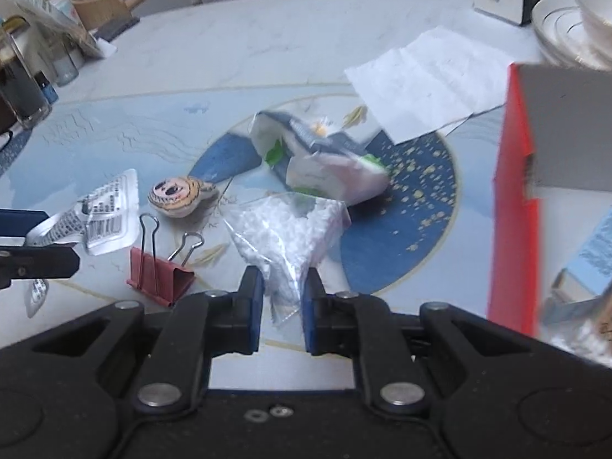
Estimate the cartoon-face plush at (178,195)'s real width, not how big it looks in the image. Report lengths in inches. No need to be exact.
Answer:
2
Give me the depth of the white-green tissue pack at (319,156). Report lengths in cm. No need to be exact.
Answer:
27
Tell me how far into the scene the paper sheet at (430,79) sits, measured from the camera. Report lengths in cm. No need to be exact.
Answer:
41
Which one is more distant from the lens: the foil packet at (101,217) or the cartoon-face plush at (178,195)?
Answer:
cartoon-face plush
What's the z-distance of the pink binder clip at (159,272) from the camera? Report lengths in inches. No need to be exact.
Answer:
12
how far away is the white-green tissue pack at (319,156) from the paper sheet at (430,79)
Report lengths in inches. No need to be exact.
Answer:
8
